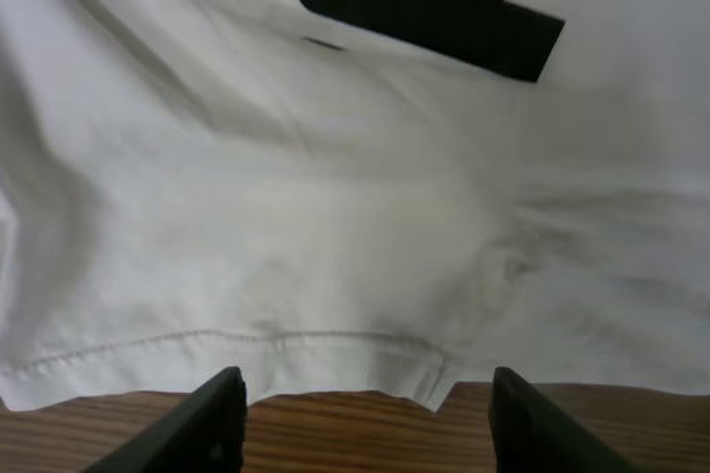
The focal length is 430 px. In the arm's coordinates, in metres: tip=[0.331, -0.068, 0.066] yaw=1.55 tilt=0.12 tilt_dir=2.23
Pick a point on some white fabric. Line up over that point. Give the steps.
White fabric: pixel (363, 217)
Spot straight below the gripper: (351, 250)
Gap right in the image ≈ 0.005 m
Gap up in the image ≈ 0.014 m
Image right, in the arm's axes = (cos(yaw), sin(yaw)) = (cos(1.55), sin(1.55)) = (0.021, 1.000)
Image up, in the arm's axes = (-sin(yaw), cos(yaw)) = (-1.000, 0.021)
Move = gap right × image right + gap up × image up = 0.005 × (0.021, 1.000) + 0.014 × (-1.000, 0.021) = (-0.014, 0.005) m
New position = tip + move = (0.331, -0.068) + (-0.014, 0.005) = (0.317, -0.063) m
Distance to move = √((-0.014)² + 0.005²) = 0.015 m
Lined up already (within 0.02 m)? 0.015 < 0.02, so yes
